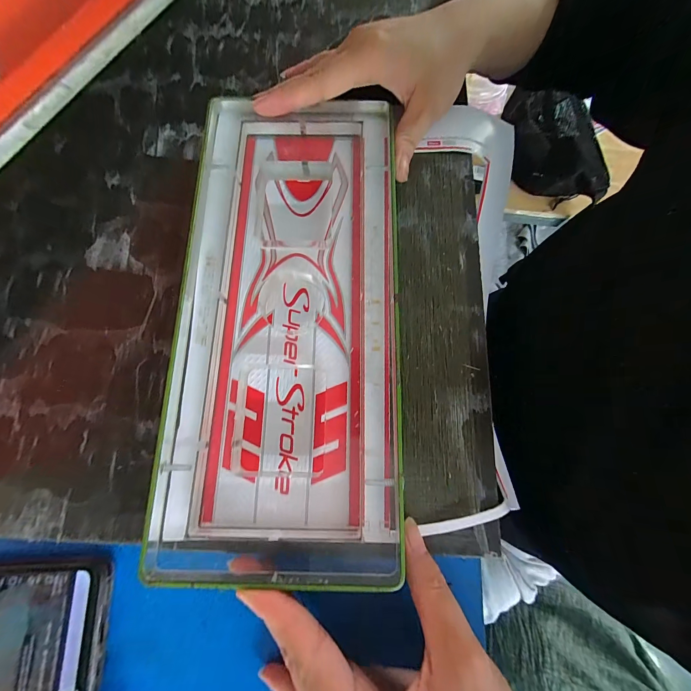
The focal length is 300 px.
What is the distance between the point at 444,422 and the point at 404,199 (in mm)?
164

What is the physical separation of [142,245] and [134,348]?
0.078 meters

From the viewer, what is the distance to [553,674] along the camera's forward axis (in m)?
0.439

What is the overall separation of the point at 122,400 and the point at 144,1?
278 millimetres

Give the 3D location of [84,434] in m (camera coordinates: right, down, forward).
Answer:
(-0.166, 0.057, 0.193)

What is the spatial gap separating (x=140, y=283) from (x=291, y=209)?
0.122m

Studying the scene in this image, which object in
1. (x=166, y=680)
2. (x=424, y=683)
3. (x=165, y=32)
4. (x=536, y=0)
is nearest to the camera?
(x=424, y=683)

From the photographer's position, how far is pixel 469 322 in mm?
209

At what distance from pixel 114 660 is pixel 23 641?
0.052m

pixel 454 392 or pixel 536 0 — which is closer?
pixel 454 392

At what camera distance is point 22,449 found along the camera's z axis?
0.191m

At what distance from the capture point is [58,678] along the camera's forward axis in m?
0.171

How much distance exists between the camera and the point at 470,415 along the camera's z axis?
7.67 inches

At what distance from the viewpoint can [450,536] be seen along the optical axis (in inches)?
6.96

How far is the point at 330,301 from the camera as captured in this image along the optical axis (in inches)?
8.04

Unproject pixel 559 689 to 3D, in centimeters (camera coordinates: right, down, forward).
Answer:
(29.8, 47.9, 42.4)

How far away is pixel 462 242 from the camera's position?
0.735 feet

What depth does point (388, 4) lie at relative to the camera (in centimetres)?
28.5

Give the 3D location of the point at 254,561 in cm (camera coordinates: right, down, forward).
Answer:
(-5.1, 12.0, 17.0)

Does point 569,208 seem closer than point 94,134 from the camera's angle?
No

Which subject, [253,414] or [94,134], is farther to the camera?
[94,134]

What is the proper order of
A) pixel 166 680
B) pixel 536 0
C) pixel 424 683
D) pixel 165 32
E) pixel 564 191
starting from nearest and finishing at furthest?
1. pixel 424 683
2. pixel 166 680
3. pixel 536 0
4. pixel 165 32
5. pixel 564 191

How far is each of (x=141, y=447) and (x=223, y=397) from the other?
6.1cm
